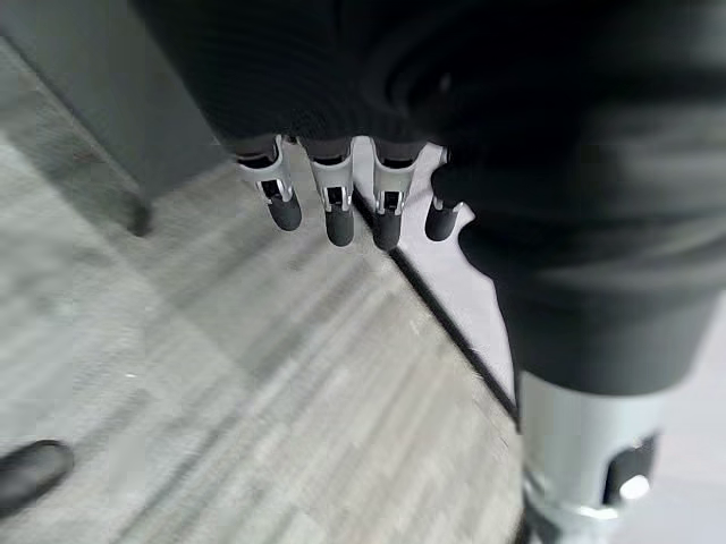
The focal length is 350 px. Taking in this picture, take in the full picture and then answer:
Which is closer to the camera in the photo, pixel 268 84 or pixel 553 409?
pixel 268 84

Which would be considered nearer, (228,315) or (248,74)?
(248,74)

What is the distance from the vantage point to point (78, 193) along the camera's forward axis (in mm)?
592

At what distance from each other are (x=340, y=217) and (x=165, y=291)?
1.908 feet

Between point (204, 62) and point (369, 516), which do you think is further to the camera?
point (369, 516)

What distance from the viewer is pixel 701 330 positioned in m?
0.074

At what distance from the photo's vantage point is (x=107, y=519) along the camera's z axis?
52.6 cm

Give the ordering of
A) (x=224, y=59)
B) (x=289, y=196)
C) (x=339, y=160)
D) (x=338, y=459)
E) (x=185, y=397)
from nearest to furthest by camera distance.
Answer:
1. (x=224, y=59)
2. (x=339, y=160)
3. (x=289, y=196)
4. (x=185, y=397)
5. (x=338, y=459)

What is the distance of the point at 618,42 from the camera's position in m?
0.046

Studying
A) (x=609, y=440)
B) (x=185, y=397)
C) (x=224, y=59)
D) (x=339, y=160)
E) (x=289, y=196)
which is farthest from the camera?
(x=185, y=397)

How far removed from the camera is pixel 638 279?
65mm

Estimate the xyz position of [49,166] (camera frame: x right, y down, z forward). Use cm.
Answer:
(-52.2, -20.6, 57.6)

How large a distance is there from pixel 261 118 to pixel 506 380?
40.52 inches

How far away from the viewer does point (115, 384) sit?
1.860 feet

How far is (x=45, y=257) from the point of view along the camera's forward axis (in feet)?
1.811

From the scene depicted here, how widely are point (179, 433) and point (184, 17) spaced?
67.6 cm

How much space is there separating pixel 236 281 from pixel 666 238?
2.386ft

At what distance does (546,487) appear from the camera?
0.110 meters

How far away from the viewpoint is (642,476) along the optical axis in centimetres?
9.6

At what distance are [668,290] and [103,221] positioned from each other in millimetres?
749

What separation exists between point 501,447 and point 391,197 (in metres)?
1.179

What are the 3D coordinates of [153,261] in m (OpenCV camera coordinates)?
(-0.385, -0.056, 0.633)

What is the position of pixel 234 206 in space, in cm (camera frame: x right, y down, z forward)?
(-28.4, -17.8, 73.9)
